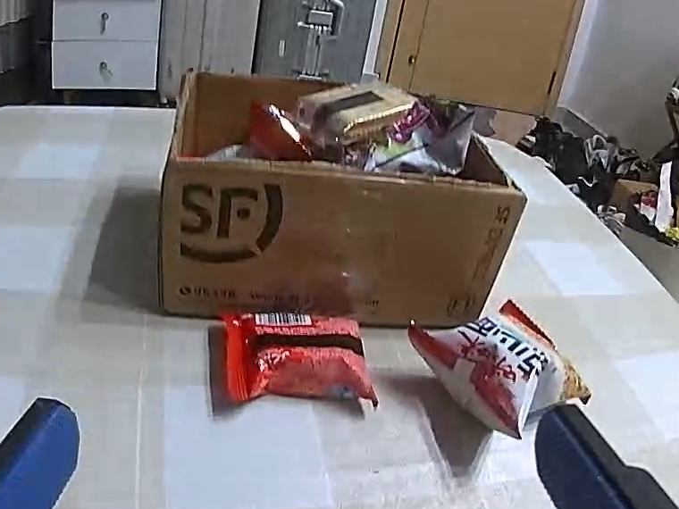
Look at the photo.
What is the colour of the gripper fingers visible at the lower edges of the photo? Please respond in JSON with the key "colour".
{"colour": "blue"}
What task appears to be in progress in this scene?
Packaged snacks appear to be being moved into or out of a box.
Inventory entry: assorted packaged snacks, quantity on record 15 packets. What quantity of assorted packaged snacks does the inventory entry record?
15 packets
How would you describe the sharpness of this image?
Somewhat soft and slightly blurry
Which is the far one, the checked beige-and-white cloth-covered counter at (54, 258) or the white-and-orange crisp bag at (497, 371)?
The checked beige-and-white cloth-covered counter
